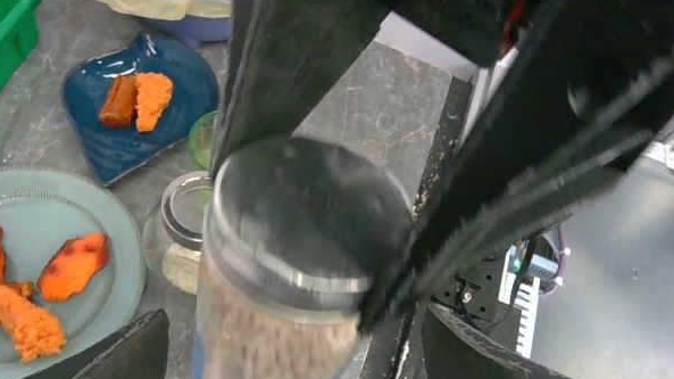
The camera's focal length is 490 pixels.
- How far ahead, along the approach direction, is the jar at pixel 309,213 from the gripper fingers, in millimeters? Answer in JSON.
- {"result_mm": 7}
